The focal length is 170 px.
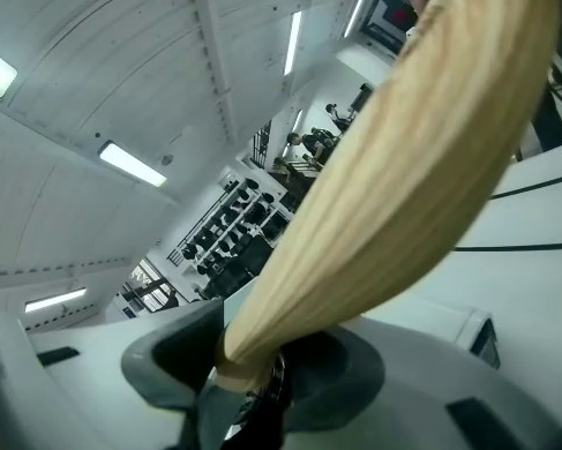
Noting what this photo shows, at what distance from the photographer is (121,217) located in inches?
85.22

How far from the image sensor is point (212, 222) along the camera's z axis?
116.35 inches

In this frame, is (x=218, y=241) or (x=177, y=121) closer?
(x=177, y=121)

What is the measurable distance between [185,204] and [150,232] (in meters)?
1.04

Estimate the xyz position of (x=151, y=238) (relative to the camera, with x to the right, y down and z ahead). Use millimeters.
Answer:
(-2862, 326, 3236)

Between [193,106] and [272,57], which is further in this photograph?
[272,57]

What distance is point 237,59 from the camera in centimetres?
189.5

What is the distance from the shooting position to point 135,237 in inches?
113.42

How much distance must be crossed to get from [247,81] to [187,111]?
4.274 feet

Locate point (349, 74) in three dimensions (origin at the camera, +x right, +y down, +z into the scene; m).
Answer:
(1.723, -3.447, 3.228)

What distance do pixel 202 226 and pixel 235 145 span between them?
199.9 centimetres

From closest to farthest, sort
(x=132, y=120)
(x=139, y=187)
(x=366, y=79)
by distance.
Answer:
(x=132, y=120)
(x=139, y=187)
(x=366, y=79)

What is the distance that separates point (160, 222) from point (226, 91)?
296.6 cm

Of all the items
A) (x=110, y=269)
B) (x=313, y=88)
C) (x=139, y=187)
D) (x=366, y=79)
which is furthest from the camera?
(x=313, y=88)

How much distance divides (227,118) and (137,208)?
2.32 meters

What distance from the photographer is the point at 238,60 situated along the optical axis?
6.331 ft

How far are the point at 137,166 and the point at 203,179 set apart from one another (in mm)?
2034

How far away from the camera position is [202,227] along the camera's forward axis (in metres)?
2.92

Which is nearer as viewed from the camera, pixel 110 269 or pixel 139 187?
pixel 139 187

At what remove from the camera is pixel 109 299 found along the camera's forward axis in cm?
274.9

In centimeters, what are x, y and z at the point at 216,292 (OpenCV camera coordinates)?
(-76.3, 83.1, 194.3)

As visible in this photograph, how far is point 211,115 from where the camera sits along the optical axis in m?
2.48

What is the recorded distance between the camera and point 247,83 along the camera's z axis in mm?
2538
